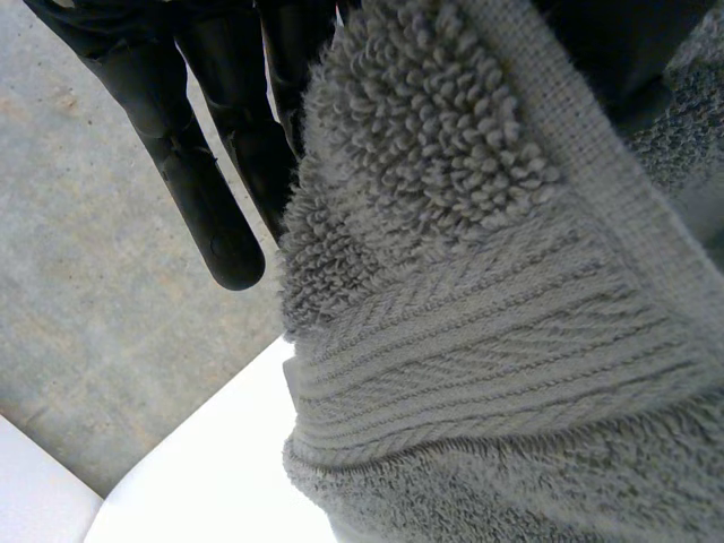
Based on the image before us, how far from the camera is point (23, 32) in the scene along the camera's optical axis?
534mm

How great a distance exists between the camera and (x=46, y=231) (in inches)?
21.93

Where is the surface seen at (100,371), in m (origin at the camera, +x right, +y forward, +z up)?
(-0.350, 0.587, -0.128)

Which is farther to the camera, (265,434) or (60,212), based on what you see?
(60,212)

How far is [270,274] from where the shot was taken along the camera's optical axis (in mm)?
640

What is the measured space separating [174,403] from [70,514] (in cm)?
16.4

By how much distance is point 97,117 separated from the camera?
0.56 m

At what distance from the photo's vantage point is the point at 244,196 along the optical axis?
0.62m

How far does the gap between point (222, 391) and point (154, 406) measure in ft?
0.31

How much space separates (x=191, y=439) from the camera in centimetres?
54.1

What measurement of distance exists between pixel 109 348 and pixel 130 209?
7.38 inches

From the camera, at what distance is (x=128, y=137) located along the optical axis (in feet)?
1.89

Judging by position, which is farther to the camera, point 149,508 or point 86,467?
point 86,467

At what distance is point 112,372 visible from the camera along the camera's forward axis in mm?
591

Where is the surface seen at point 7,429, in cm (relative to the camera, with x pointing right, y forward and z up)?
(-43.6, 54.0, -18.9)

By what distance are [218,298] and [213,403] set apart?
14.4cm

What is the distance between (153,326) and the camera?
0.60 m

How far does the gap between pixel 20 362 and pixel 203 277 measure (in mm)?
246

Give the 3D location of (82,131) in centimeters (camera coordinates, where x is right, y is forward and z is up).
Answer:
(-35.7, 55.9, 18.3)

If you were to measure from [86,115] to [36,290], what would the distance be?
0.23 m

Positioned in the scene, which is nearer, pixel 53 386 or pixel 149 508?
pixel 149 508
